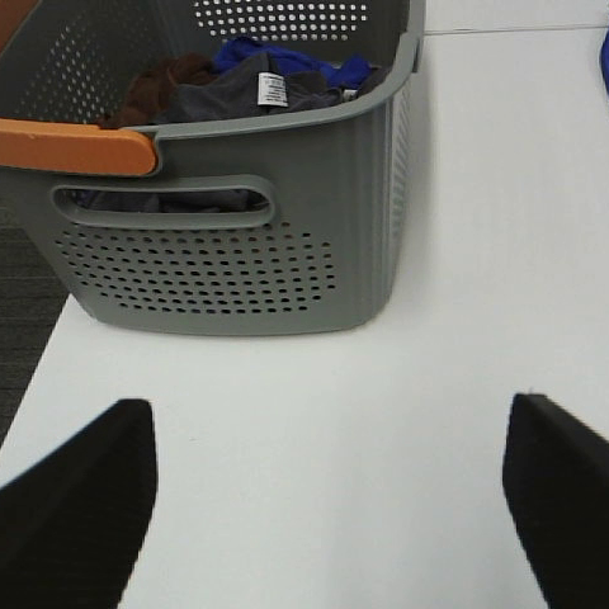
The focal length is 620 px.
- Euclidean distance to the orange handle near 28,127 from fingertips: 25.4 centimeters
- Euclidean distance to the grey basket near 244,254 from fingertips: 25.6 centimeters
